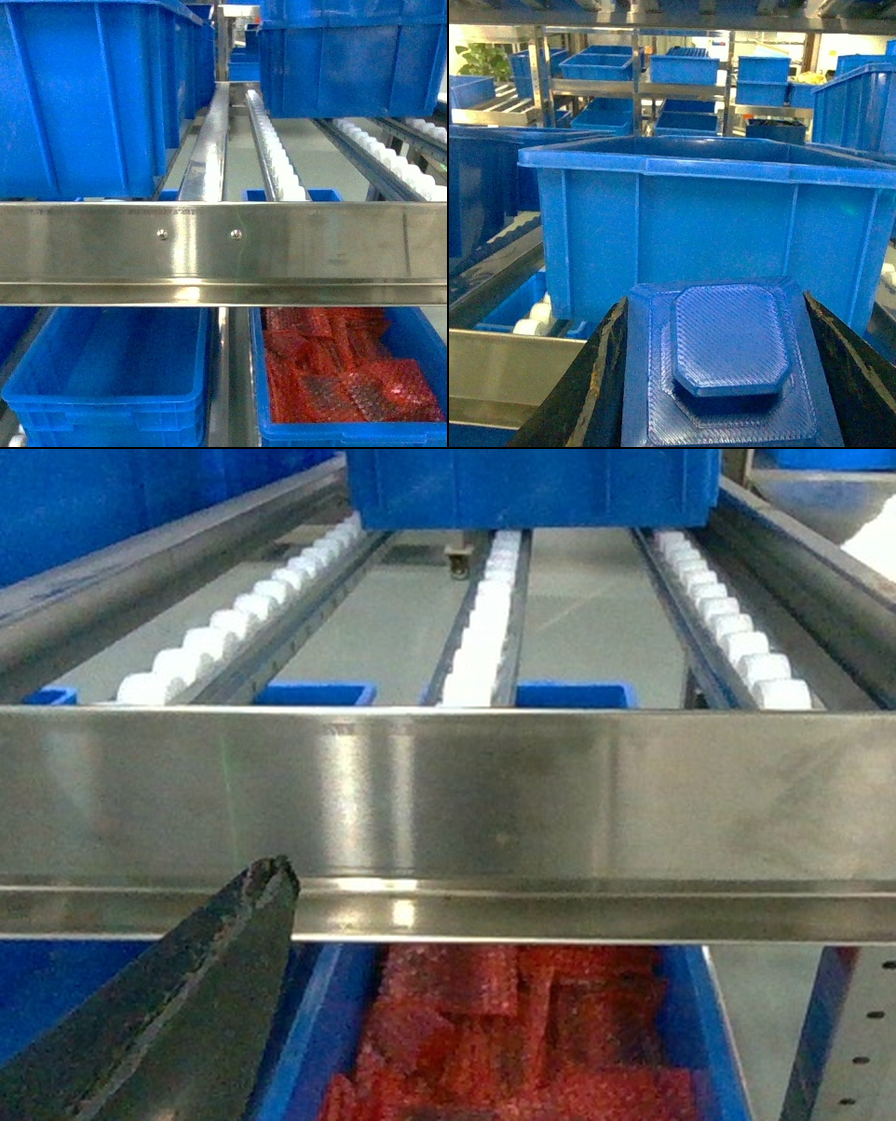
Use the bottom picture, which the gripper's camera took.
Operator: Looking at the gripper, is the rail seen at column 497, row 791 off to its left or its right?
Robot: left
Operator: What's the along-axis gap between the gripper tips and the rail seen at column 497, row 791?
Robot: 16.0 centimeters
